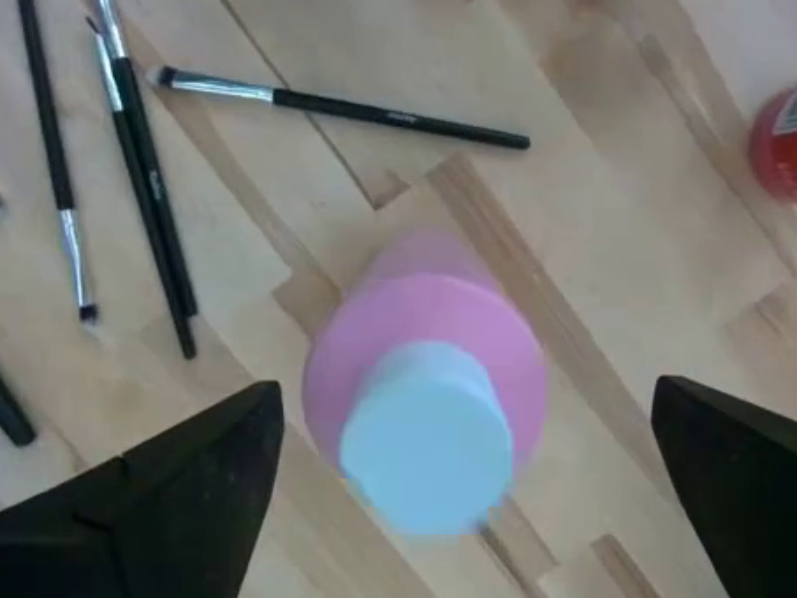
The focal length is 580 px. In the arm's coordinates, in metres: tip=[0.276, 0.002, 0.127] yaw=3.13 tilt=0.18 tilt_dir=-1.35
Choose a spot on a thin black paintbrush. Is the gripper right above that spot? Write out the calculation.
Thin black paintbrush: pixel (182, 80)
Going straight down, the gripper lands at: (484, 415)
Gap right in the image ≈ -0.115 m
Gap up in the image ≈ 0.089 m
Image right, in the arm's axes = (cos(yaw), sin(yaw)) = (cos(3.13), sin(3.13)) = (-1.000, 0.012)
Image up, in the arm's axes = (-sin(yaw), cos(yaw)) = (-0.012, -1.000)
Move = gap right * image right + gap up * image up = -0.115 * (-1.000, 0.012) + 0.089 * (-0.012, -1.000) = (0.114, -0.090) m
Goal = tip + move = (0.276, 0.002) + (0.114, -0.090) = (0.390, -0.088) m
Length of the move = sqrt(0.114^2 + (-0.090)^2) = 0.145 m
Lined up (within 0.02 m)? 0.145 >= 0.02, so no
